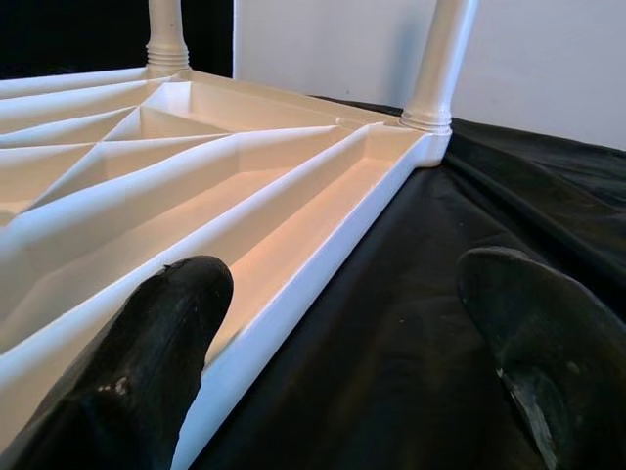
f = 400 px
the spot at pixel (536,76) depth beyond the spot at pixel (371,127) ... 17.6 cm.
straight-line distance the spot at pixel (318,293) to the spot at pixel (505,272) ... 11.1 cm.
est. distance the spot at pixel (392,424) to the spot at pixel (415,361) ... 3.3 cm.
the spot at pixel (392,424) camera distance ... 13.9 cm.
front-most of the spot at pixel (145,374), the spot at pixel (415,361) ... The spot at pixel (145,374).
distance camera to the spot at pixel (318,293) ... 18.6 cm.
depth to the spot at pixel (505,272) ... 8.5 cm.
